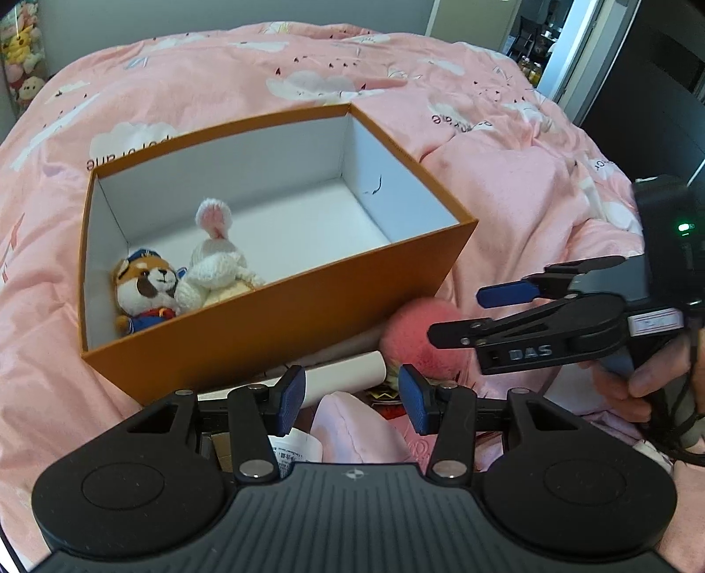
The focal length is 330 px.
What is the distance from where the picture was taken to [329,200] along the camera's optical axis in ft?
1.299

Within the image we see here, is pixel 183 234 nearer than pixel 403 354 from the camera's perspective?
No

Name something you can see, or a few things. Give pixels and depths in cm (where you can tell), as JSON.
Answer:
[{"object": "pink fluffy ball", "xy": [419, 333]}, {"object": "printed paper label", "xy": [294, 451]}, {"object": "white bunny plush", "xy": [216, 269], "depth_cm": 22.4}, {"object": "fox plush", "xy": [143, 293], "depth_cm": 22.9}, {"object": "white roll", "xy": [348, 375], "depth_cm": 24.5}, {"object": "orange box", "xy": [282, 326], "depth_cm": 22.5}]

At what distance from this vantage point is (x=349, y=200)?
0.399 m

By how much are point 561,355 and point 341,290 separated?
0.477 ft

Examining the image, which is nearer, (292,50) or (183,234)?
(183,234)

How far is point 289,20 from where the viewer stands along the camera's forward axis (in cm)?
132.8

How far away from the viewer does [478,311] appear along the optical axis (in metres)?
0.299

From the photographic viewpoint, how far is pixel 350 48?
0.703 metres

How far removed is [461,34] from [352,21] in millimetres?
744

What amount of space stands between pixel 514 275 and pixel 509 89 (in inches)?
30.96

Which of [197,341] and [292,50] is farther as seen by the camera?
[292,50]

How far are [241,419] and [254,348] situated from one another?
15.7cm

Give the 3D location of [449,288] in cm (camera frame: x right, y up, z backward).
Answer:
(9.5, 0.7, -32.2)

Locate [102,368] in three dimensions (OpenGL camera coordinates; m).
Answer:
(-0.152, -0.044, -0.152)

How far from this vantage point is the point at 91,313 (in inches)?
6.57

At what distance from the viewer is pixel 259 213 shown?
1.207ft

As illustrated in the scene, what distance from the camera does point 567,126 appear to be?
69.3 centimetres
